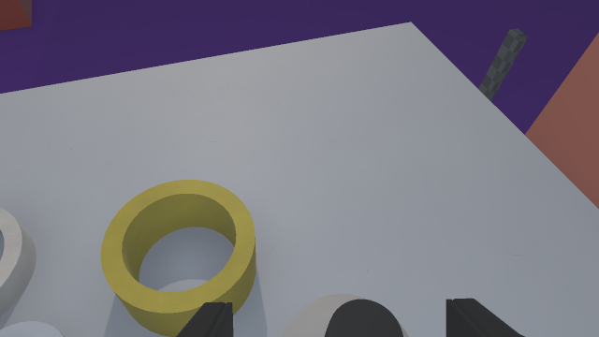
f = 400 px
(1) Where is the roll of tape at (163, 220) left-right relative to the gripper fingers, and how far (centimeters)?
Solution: I'd say 12.6 cm to the left.
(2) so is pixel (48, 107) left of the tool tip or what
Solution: Yes.
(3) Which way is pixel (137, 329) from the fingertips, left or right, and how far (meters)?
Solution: For pixel (137, 329): 0.132 m to the left.
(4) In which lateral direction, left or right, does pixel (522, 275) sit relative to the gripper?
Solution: For pixel (522, 275), it's right.
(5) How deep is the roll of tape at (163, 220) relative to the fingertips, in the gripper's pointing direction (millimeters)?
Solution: About 157 mm, forward only.
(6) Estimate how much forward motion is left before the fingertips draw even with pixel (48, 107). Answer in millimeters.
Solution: Close to 255 mm.
